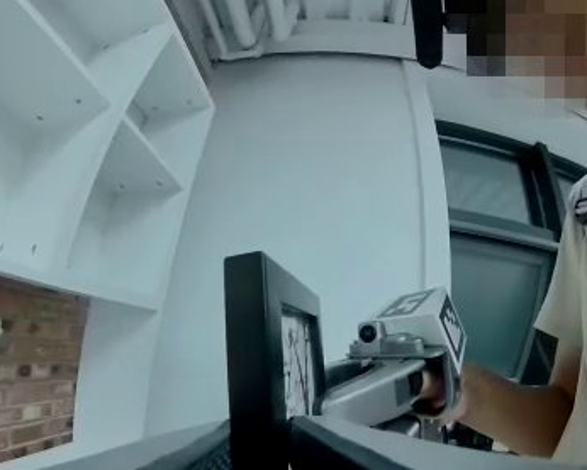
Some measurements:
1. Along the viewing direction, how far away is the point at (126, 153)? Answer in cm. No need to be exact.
51cm.
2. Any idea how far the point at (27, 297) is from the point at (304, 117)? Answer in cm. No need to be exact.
123cm.
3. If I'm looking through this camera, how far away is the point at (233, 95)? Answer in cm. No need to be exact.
130cm.
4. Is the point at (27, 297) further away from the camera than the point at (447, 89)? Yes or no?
No.
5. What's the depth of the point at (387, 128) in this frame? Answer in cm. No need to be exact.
114cm.
